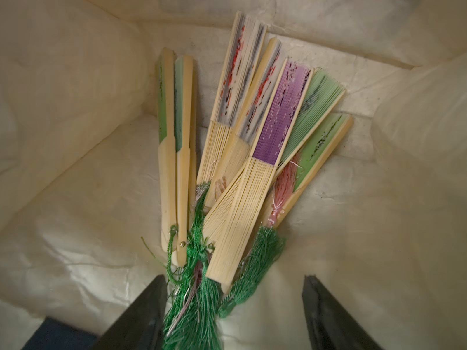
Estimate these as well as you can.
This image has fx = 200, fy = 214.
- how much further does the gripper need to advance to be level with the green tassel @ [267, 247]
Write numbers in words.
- Six centimetres.
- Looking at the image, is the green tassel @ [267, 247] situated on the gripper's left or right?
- Right.
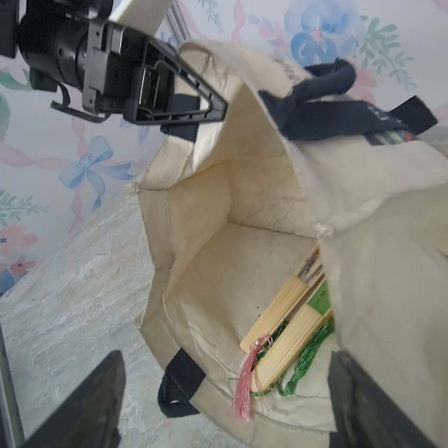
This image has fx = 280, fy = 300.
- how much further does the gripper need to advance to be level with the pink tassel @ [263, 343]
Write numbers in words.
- Sixteen centimetres.
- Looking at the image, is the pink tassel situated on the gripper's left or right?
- Right.
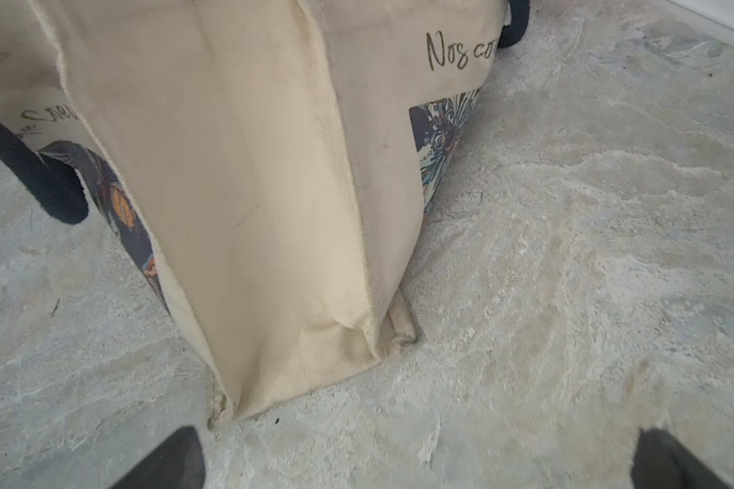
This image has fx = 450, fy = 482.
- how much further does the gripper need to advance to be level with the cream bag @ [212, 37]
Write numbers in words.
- Fifteen centimetres.
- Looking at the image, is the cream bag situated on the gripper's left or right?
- Left.
